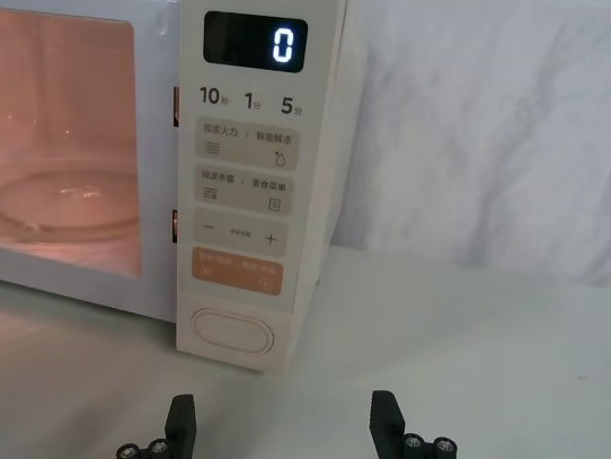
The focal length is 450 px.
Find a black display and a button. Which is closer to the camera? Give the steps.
Black display: at (255, 40), depth ~ 21.7 cm
Button: at (235, 332), depth ~ 29.5 cm
Compare the depths: 21.7 < 29.5
Closer: black display
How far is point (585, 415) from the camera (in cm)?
31.6
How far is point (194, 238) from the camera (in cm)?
27.3
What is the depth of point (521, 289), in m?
0.478
